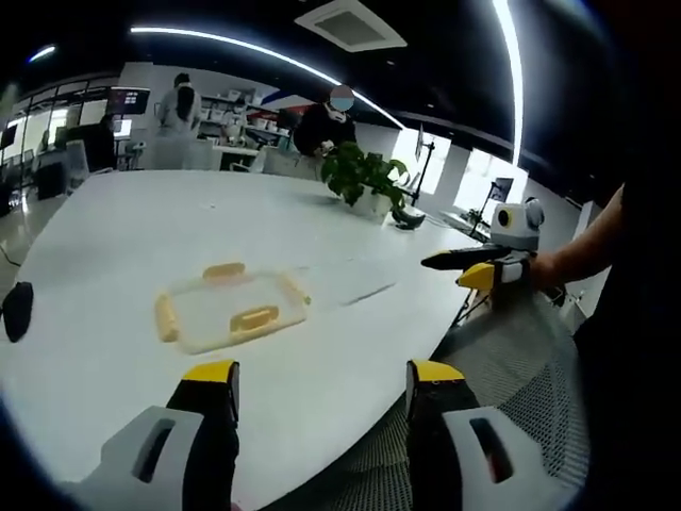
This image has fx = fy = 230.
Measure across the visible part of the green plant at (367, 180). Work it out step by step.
Physical span ≈ 34.8 cm
Endpoints: (323, 163), (403, 194)
Apparent span = √((403 - 323)² + (194 - 163)²) = 86 px
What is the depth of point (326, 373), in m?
0.22
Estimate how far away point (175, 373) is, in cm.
15.3
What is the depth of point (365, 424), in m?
0.17
